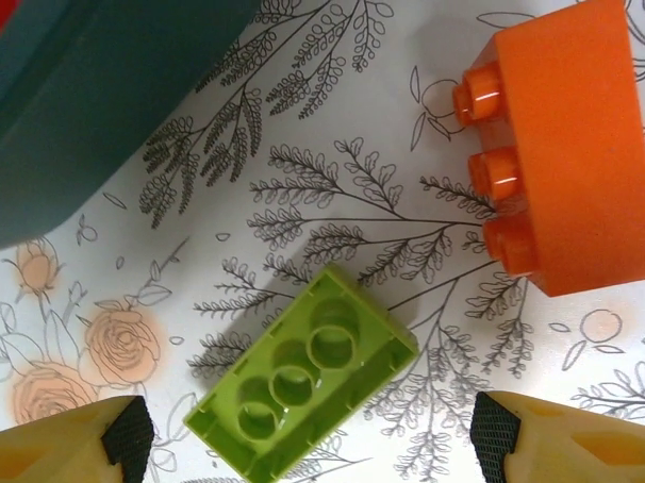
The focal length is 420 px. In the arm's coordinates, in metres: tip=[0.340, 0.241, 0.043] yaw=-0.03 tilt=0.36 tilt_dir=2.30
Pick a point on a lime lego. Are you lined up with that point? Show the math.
Lime lego: pixel (302, 378)
Where the gripper would land: (328, 379)
Gap right in the image ≈ -0.008 m
Gap up in the image ≈ -0.002 m
Image right, in the arm's axes = (cos(yaw), sin(yaw)) = (cos(-0.03), sin(-0.03)) = (1.000, -0.030)
Image up, in the arm's axes = (-sin(yaw), cos(yaw)) = (0.030, 1.000)
Move = gap right * image right + gap up * image up = -0.008 * (1.000, -0.030) + (-0.002) * (0.030, 1.000) = (-0.008, -0.002) m
Goal = tip + move = (0.340, 0.241) + (-0.008, -0.002) = (0.332, 0.239) m
Length of the move = sqrt((-0.008)^2 + (-0.002)^2) = 0.008 m
Lined up (within 0.02 m)? 0.008 < 0.02, so yes
